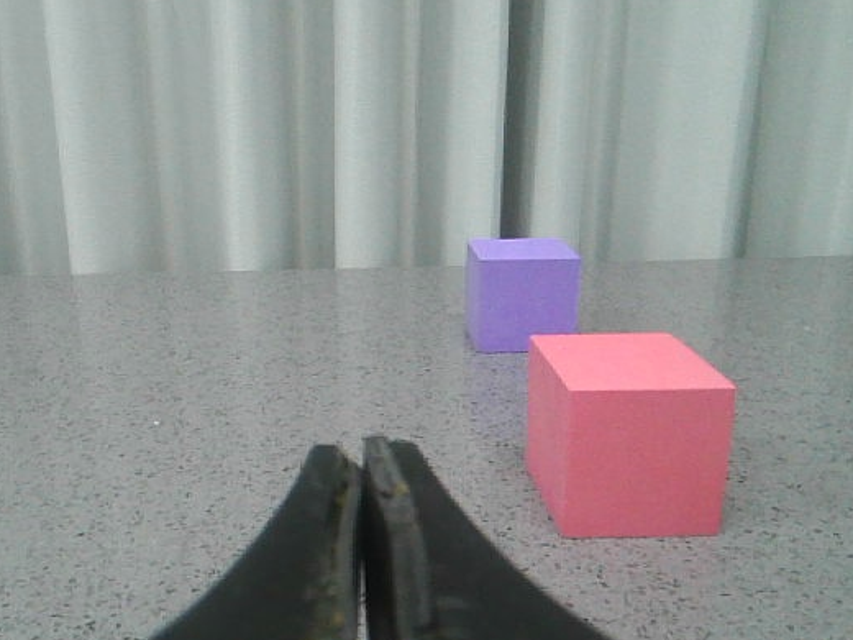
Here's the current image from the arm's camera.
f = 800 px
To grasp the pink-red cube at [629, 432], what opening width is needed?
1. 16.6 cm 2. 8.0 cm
2. 8.0 cm
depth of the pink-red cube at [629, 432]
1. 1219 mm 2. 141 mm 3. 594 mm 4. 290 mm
4. 290 mm
